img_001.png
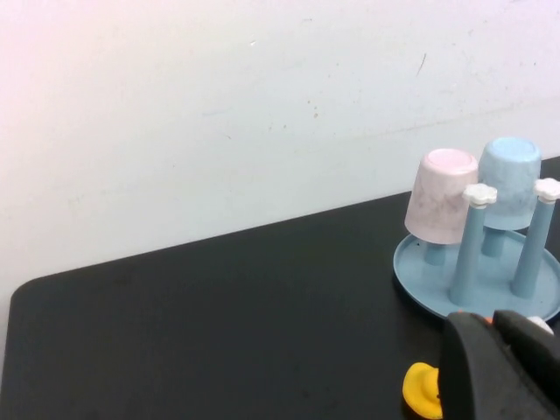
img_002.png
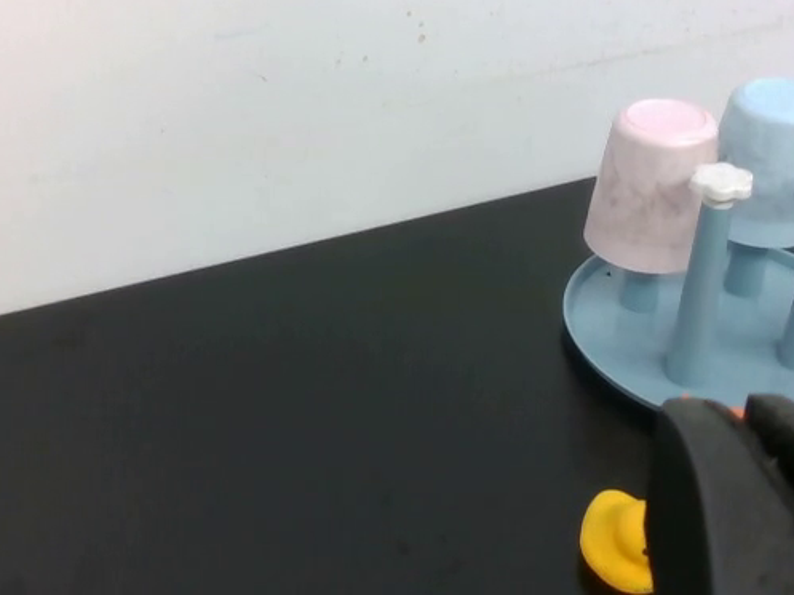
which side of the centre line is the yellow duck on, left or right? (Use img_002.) Right
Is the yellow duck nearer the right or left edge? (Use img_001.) Right
